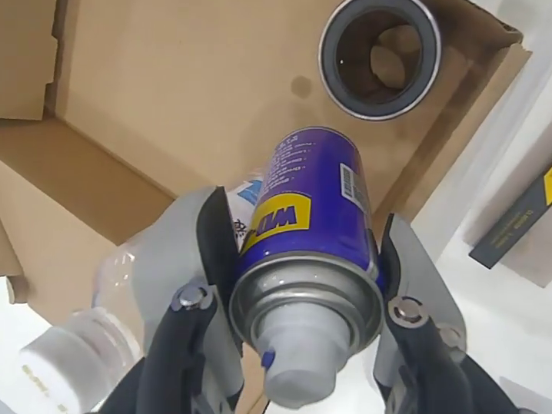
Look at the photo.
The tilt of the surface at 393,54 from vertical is 89°.
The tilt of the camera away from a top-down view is 32°.
